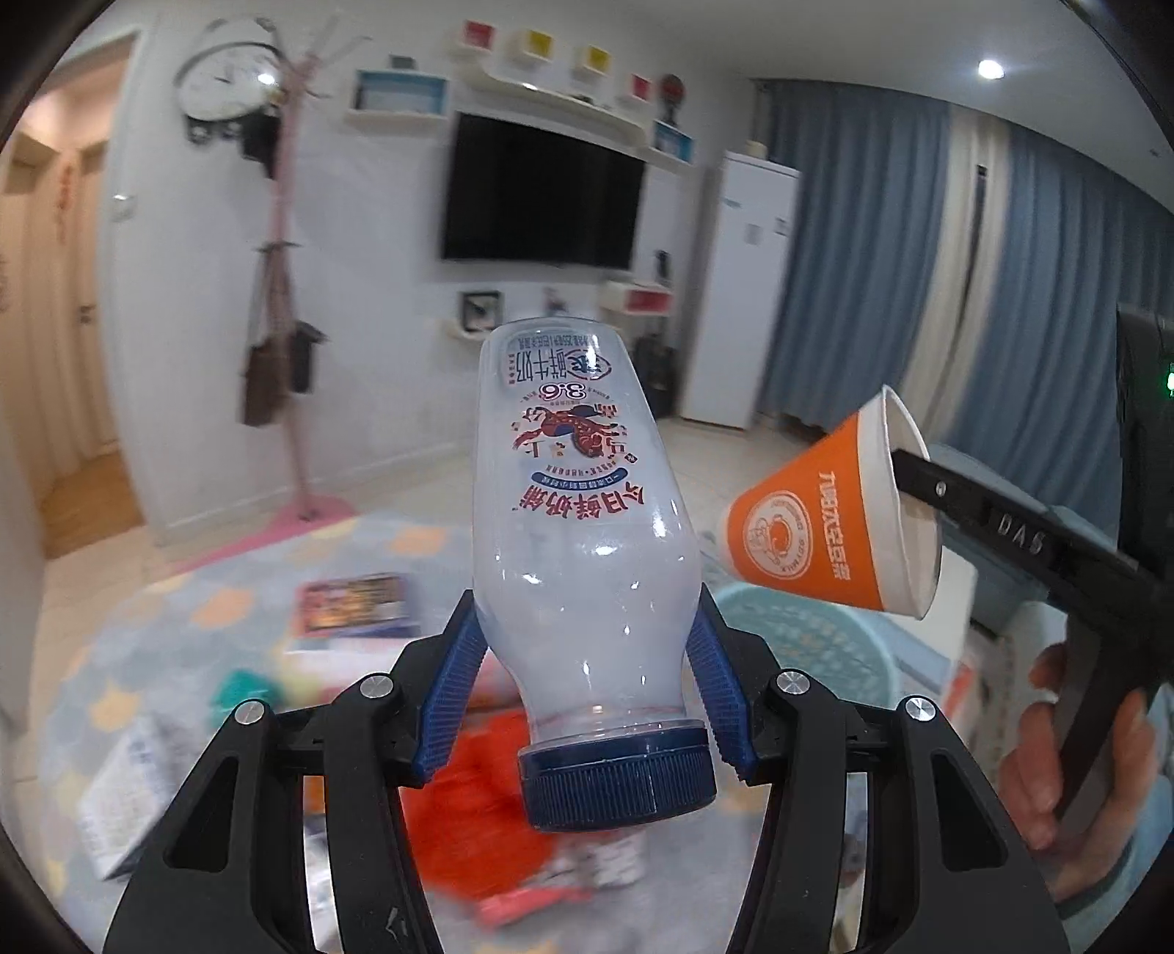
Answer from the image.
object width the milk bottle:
5.5 centimetres
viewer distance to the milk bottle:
10.4 centimetres
